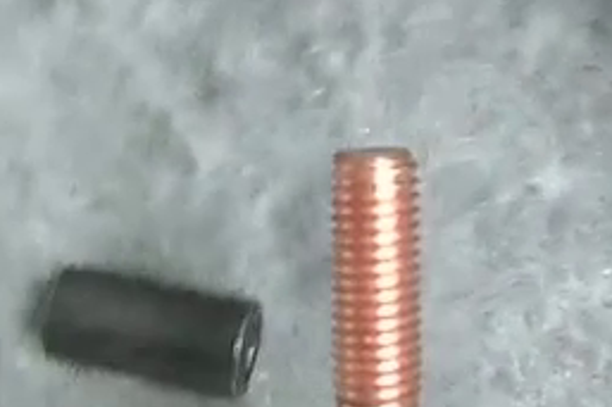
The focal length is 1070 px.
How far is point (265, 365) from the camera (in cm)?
19.4
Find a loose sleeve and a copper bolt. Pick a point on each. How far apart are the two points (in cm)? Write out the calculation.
Loose sleeve: at (146, 332), depth ≈ 18.3 cm
Copper bolt: at (377, 286), depth ≈ 11.7 cm
Difference across the image ≈ 4.0 cm
Depth difference = 18.3 - 11.7 = 6.6 cm
Distance = √(difference across the image² + depth difference²) = √(4.0² + 6.6²) = 7.7 cm
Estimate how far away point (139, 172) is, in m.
0.19
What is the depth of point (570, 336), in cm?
18.5
